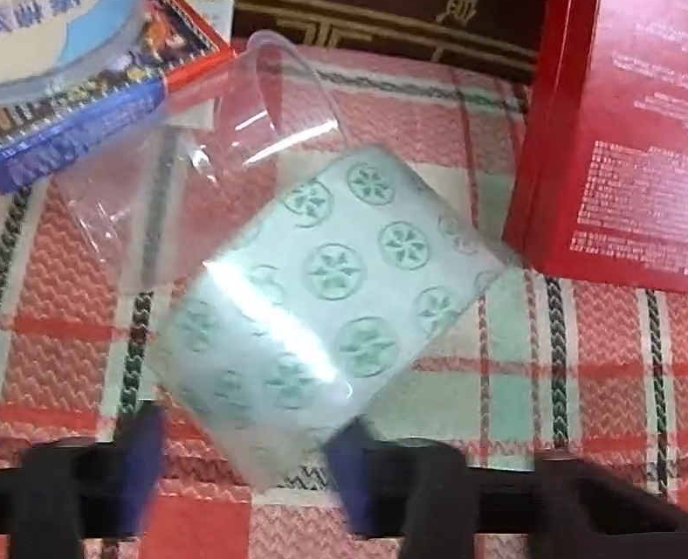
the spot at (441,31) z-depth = 27.1 cm
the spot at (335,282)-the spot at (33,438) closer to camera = The spot at (335,282)
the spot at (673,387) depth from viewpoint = 24.6 cm
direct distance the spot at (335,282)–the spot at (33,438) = 11.2 cm
